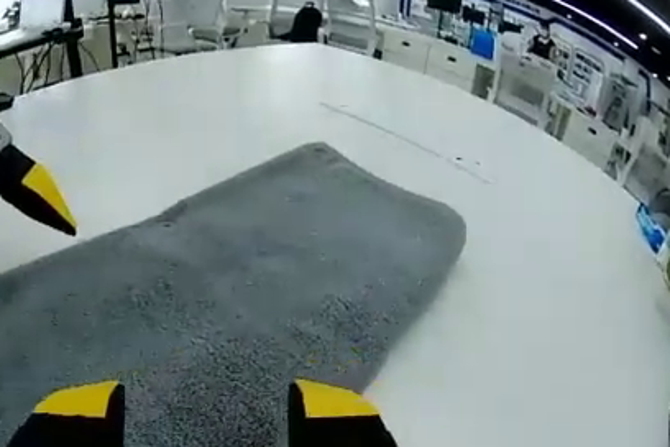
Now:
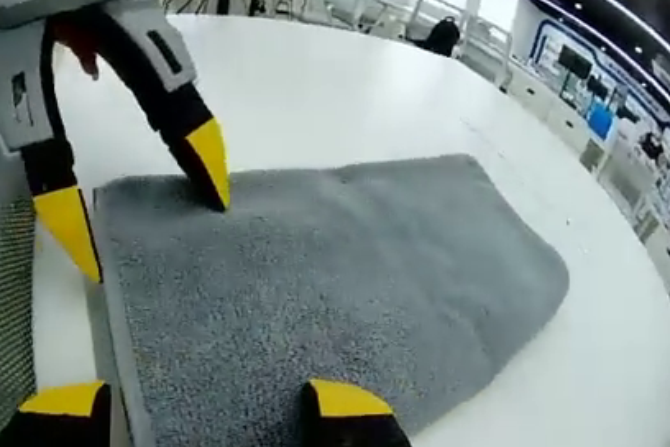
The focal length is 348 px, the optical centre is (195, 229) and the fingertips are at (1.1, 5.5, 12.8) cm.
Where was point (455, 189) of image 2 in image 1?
[303, 184]
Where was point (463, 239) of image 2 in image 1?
[321, 232]
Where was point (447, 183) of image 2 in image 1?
[292, 181]
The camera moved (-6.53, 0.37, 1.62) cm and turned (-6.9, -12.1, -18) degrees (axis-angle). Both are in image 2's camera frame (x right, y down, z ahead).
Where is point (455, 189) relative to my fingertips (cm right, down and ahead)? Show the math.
Match in image 1: (303, 184)
Lens distortion: too large to triangulate
Estimated depth ≈ 23.5 cm
Right of the camera ≈ 22.3 cm
Down from the camera ≈ -3.4 cm
Offset = (right, down, depth) − fingertips = (22.3, -3.4, 23.5) − (1.1, 5.5, 12.8) = (21.2, -8.9, 10.7) cm
Between the fingers? no
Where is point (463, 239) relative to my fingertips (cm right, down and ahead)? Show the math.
Match in image 1: (321, 232)
Lens distortion: too large to triangulate
Estimated depth ≈ 19.6 cm
Right of the camera ≈ 19.4 cm
Down from the camera ≈ 0.7 cm
Offset = (right, down, depth) − fingertips = (19.4, 0.7, 19.6) − (1.1, 5.5, 12.8) = (18.3, -4.8, 6.8) cm
Between the fingers? no
